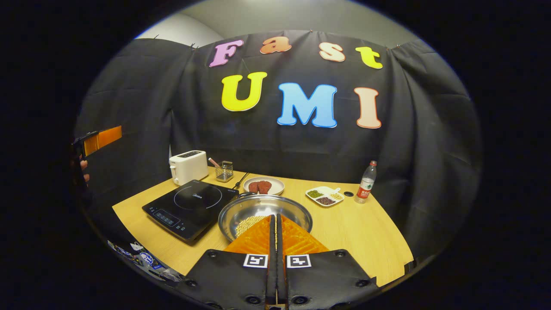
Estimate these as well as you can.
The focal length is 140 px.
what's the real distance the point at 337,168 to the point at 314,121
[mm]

358

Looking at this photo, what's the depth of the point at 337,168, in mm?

799

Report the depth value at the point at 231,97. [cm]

83.3

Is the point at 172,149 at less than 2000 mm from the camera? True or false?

True

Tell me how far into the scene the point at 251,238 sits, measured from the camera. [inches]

3.8

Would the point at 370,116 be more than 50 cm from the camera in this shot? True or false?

True

